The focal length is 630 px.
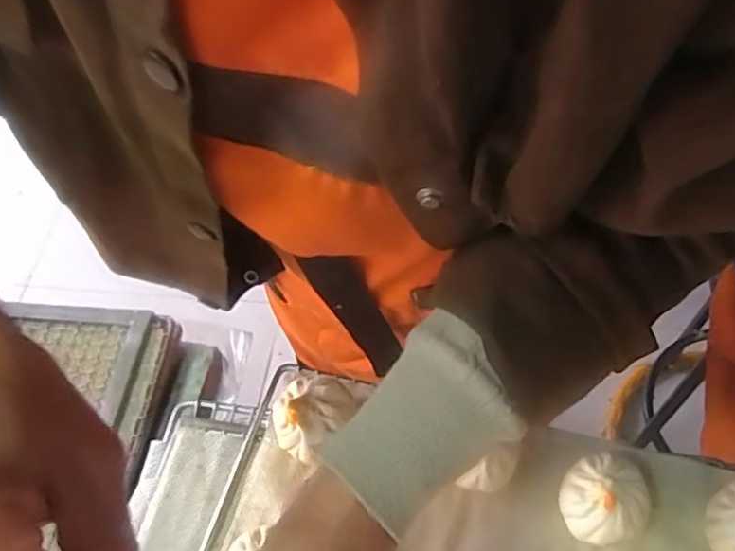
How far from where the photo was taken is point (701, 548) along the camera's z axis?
340 millimetres

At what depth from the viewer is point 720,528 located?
0.327 m

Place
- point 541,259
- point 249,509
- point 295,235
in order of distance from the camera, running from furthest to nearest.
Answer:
point 249,509
point 295,235
point 541,259

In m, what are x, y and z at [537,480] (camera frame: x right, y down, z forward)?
(0.110, 0.132, 0.380)

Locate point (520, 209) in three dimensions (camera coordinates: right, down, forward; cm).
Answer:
(5.3, -2.1, 21.2)

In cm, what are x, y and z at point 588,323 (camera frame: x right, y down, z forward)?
(8.5, 1.9, 23.2)

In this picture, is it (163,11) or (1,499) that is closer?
(1,499)

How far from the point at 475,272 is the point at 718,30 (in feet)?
0.401

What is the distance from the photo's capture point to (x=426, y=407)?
8.93 inches

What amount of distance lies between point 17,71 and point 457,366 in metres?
0.202

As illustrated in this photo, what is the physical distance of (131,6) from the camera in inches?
8.52

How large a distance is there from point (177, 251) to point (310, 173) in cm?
11.9

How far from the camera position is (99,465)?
20.7 centimetres

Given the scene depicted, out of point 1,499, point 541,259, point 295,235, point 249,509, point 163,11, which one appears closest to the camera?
point 1,499

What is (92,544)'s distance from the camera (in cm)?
19.6

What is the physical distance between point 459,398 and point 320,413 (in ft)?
0.594

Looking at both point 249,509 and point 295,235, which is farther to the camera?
point 249,509

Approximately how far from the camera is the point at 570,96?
0.168 meters

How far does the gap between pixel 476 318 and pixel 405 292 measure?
0.636 feet

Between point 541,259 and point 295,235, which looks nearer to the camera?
point 541,259

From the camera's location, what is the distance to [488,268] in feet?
0.816

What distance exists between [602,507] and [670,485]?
0.231 ft

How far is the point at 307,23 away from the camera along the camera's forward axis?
0.216 metres
